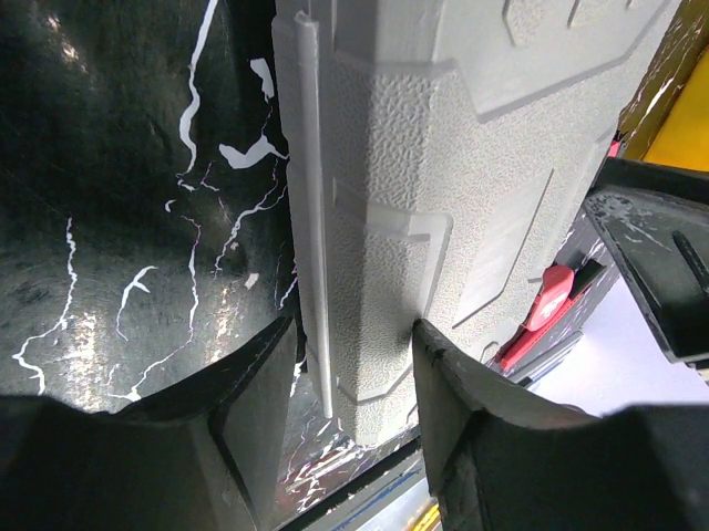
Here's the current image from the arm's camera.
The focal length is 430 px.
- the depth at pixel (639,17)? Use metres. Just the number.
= 0.117
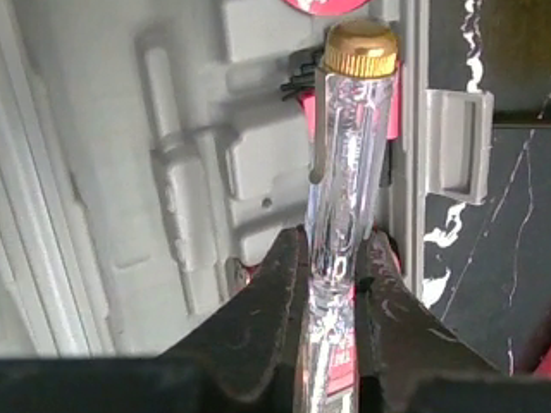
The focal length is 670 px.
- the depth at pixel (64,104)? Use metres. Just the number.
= 0.187
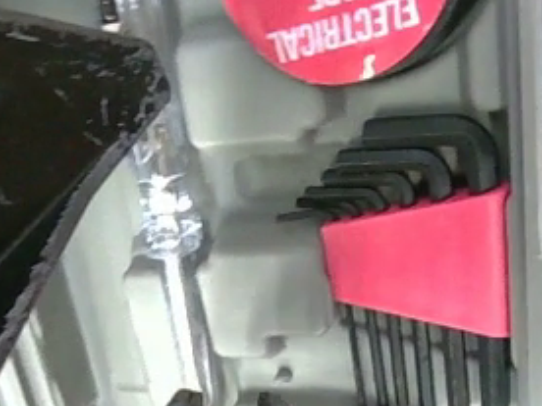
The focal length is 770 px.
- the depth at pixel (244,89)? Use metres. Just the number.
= 0.145
